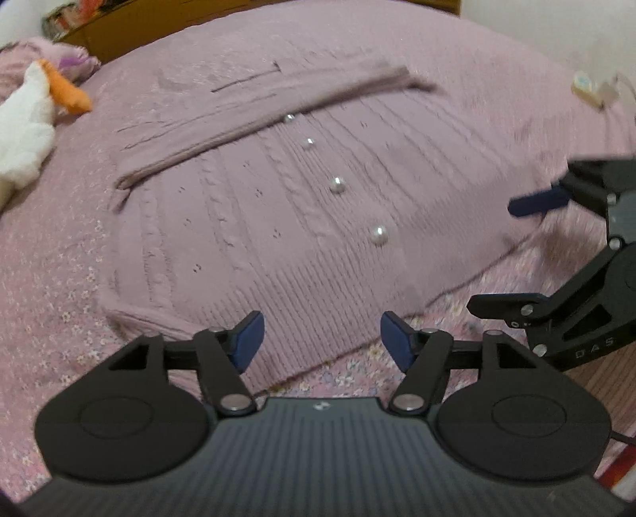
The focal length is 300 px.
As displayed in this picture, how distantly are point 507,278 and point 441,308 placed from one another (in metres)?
0.063

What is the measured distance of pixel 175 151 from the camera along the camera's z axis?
0.997 feet

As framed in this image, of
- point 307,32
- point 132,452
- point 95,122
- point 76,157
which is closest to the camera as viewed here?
point 132,452

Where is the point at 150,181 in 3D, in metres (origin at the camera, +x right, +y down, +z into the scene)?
(-0.192, -0.072, 0.286)

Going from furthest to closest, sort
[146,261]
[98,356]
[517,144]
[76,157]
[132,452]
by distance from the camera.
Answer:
[76,157] > [517,144] > [146,261] > [98,356] > [132,452]

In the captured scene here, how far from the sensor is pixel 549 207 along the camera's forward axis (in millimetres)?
184

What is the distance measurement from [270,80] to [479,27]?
2.979 feet

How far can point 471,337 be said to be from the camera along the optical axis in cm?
17.8

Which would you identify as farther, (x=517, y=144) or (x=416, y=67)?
(x=416, y=67)

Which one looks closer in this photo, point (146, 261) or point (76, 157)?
point (146, 261)

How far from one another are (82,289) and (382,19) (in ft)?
3.363

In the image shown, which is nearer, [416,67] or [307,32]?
[416,67]

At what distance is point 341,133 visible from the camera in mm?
309

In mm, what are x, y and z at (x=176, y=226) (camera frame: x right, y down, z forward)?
(-129, -18, 240)

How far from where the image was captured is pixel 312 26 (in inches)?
27.21

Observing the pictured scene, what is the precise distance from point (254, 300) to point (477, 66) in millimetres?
621

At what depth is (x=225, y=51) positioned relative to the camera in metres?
0.604

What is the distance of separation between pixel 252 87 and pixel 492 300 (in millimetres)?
438

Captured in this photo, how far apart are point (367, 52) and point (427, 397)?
1.974 ft

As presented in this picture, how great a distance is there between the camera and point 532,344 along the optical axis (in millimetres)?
123

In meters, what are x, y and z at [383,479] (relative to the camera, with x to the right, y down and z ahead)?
(0.010, 0.040, 0.039)

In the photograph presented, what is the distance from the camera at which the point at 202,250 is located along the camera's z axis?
222 mm

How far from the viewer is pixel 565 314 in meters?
0.117
